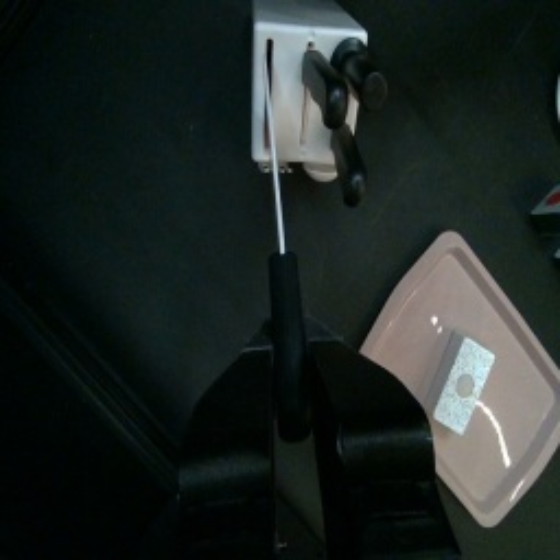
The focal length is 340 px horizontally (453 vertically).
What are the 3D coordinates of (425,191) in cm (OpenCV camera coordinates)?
(14.3, -6.8, 33.8)

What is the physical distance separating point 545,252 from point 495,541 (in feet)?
0.79

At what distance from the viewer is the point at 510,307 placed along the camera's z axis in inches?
13.48

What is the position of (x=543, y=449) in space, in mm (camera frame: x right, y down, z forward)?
(275, 131, 355)

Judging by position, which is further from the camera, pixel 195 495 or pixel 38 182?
pixel 38 182

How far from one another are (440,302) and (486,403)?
9.7cm

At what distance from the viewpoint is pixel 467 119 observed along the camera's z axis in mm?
335

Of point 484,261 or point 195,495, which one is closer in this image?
point 195,495

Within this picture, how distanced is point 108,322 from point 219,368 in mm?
113

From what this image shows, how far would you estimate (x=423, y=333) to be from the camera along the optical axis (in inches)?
13.62

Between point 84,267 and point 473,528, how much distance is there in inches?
17.87

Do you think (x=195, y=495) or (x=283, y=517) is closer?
(x=195, y=495)

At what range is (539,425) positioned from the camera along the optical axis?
14.20 inches

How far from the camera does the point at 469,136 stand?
13.23 inches

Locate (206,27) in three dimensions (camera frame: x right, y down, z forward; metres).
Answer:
(-0.069, -0.178, 0.315)

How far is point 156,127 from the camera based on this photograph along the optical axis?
32.0cm

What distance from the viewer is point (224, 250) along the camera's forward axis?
1.092 feet

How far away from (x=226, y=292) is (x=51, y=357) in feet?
0.56

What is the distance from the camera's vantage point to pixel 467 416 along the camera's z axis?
332 millimetres

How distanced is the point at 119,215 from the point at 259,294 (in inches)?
5.70

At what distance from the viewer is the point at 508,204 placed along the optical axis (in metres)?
0.34
